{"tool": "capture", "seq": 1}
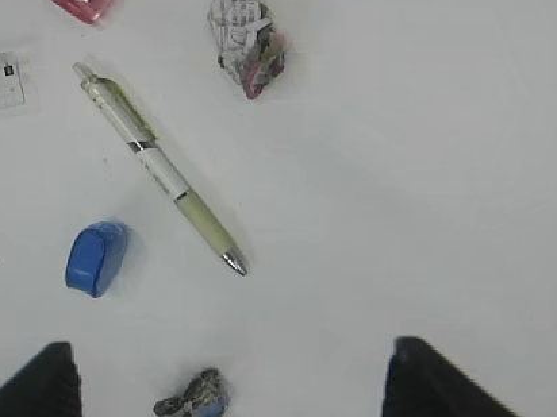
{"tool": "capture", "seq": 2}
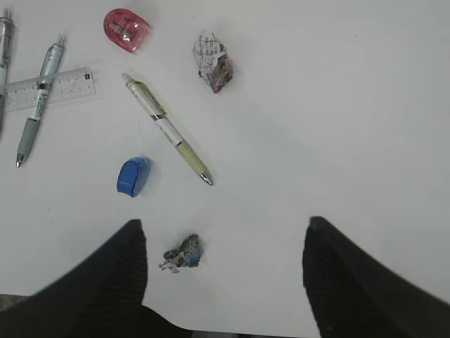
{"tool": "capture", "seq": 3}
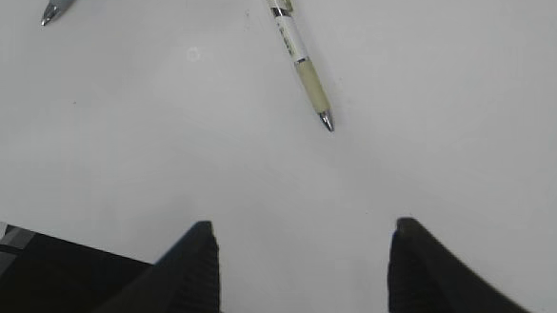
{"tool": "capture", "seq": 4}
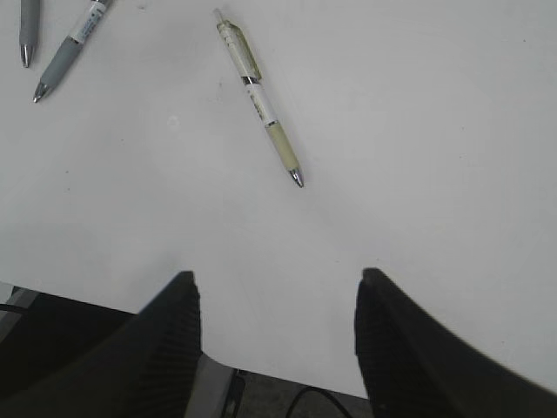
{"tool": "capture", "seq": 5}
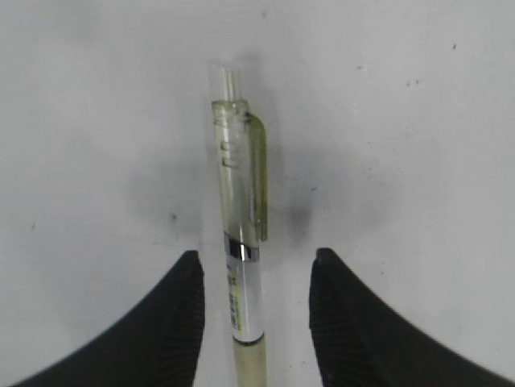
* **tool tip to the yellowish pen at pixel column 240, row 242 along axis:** 0.8cm
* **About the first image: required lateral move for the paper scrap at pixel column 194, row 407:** Left
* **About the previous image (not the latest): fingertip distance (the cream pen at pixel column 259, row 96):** 22.9cm
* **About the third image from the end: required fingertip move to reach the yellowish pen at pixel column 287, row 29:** 0.5cm to the left, then 0.6cm up, then 22.8cm forward
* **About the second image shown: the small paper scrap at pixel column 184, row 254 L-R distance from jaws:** 3.5cm to the left
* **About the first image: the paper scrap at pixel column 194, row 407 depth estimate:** 34.4cm
